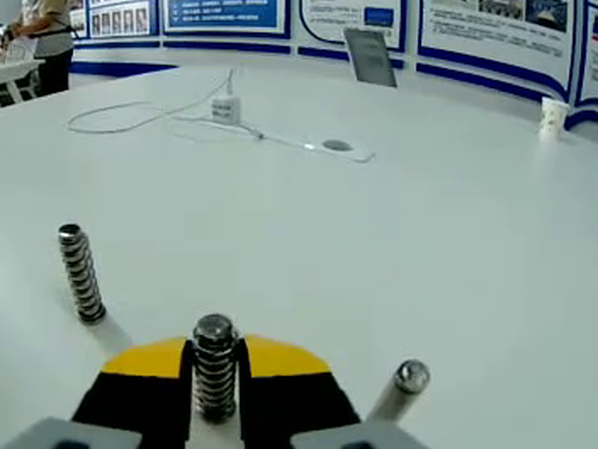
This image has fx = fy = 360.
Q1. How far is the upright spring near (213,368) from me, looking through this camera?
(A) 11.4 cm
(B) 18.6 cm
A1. A

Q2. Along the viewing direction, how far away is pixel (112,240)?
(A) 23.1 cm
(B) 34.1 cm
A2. A

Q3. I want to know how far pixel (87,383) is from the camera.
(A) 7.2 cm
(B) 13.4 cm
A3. B

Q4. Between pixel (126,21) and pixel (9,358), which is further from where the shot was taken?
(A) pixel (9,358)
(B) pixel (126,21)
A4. B

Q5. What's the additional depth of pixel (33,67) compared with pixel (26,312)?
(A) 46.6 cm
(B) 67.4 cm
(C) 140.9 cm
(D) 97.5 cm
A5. C

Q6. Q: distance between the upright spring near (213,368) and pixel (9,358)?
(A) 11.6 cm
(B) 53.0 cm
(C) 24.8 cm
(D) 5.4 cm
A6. A

